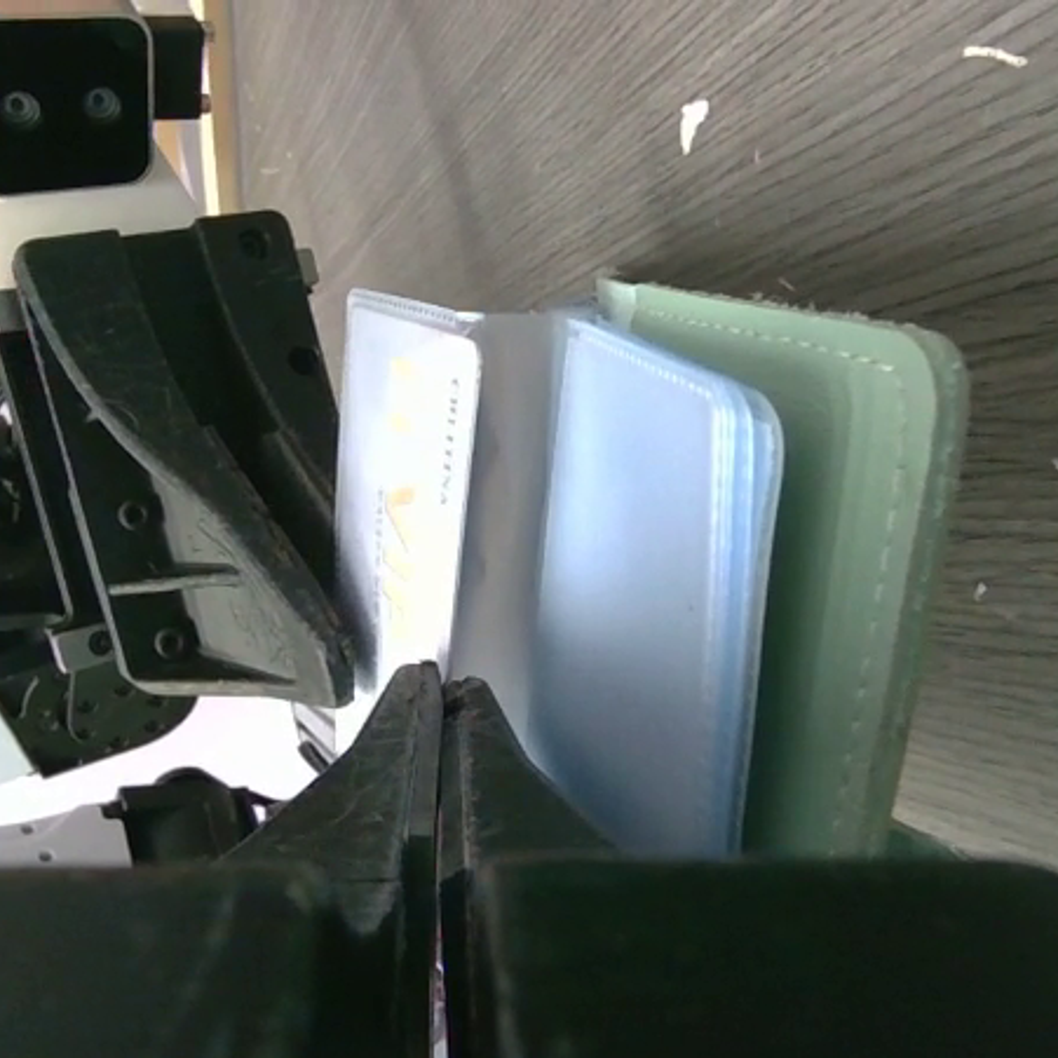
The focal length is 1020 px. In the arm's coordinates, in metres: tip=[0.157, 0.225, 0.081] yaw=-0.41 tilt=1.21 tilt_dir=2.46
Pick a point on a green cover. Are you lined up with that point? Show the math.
Green cover: pixel (859, 376)
Going straight down, the gripper lands at: (845, 590)
Offset right in the image: about 0.042 m
Offset up in the image: about 0.065 m
Image right, in the arm's axes = (cos(yaw), sin(yaw)) = (cos(-0.41), sin(-0.41)) = (0.917, -0.399)
Image up, in the arm's axes = (-sin(yaw), cos(yaw)) = (0.399, 0.917)
Move = offset right * image right + offset up * image up = 0.042 * (0.917, -0.399) + 0.065 * (0.399, 0.917) = (0.064, 0.043) m
Goal = tip + move = (0.157, 0.225) + (0.064, 0.043) = (0.221, 0.268) m
Length of the move = sqrt(0.064^2 + 0.043^2) = 0.077 m
Lined up (within 0.02 m)? 0.077 >= 0.02, so no
